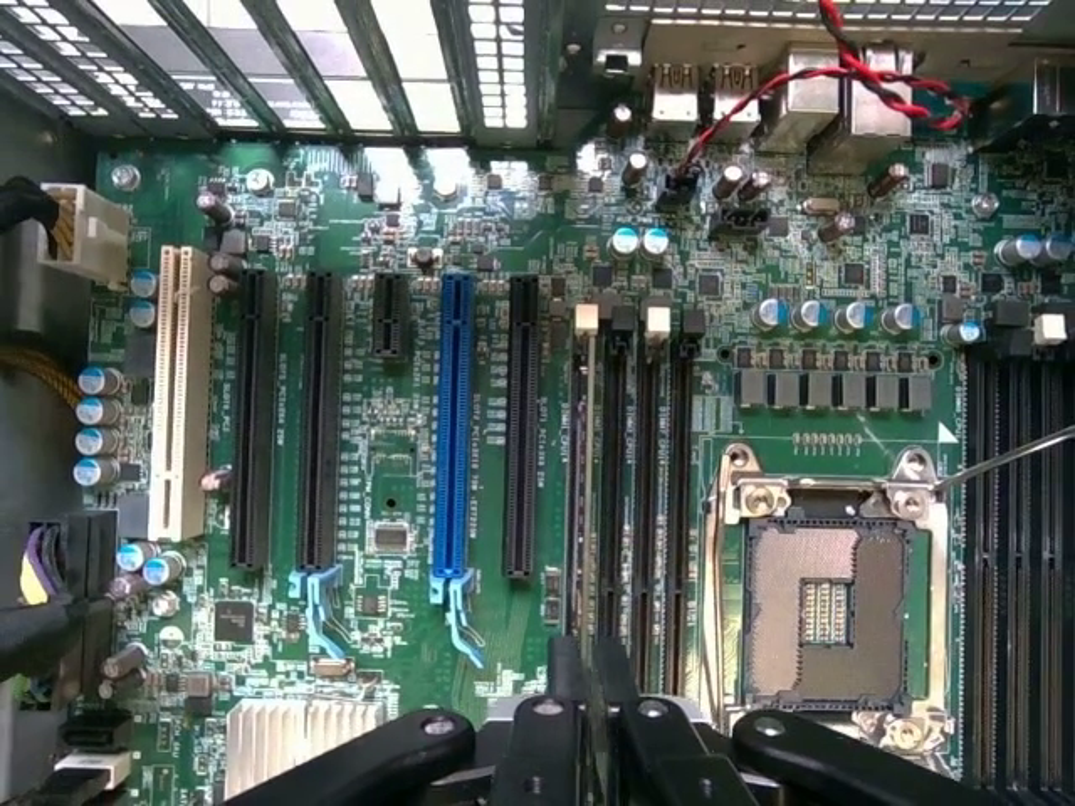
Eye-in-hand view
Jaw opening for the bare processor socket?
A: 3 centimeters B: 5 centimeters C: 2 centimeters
B

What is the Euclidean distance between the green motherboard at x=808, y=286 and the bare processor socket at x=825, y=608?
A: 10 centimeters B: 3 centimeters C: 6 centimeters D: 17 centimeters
A

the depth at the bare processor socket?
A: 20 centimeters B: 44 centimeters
A

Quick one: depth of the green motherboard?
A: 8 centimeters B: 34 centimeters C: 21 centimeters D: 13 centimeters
C

